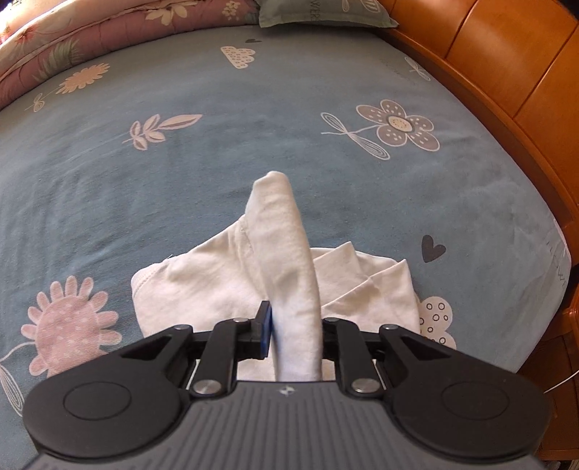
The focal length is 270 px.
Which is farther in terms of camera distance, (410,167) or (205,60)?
(205,60)

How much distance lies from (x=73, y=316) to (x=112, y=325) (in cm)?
5.5

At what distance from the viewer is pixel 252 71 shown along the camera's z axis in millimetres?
441

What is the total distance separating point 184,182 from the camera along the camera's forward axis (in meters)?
0.30

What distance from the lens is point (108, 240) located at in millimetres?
259

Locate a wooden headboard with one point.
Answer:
(507, 72)

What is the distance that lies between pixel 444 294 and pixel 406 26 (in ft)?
2.66

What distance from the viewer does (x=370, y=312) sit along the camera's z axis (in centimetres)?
24.6

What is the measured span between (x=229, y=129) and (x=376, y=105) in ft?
0.92

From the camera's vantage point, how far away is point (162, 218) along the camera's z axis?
278mm

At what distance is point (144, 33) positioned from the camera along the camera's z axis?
0.48 m

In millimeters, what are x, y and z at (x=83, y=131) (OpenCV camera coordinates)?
(-346, -192, 332)

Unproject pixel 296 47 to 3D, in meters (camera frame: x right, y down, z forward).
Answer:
(0.025, -0.471, 0.521)

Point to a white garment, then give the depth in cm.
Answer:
[203, 286], 21.2 cm

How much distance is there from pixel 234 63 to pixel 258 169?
0.32 m

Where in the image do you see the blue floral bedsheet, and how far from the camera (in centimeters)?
(181, 181), 30.4 centimeters

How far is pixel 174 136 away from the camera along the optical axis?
337 mm

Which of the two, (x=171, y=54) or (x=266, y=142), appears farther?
(x=171, y=54)

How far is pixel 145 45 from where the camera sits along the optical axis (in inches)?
19.68

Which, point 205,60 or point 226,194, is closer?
point 226,194
